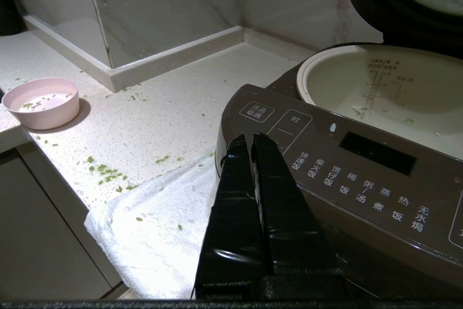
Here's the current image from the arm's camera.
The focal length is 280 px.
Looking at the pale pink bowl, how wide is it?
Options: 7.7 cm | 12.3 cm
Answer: 12.3 cm
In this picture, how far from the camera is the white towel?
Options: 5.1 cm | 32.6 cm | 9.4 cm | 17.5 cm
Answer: 32.6 cm
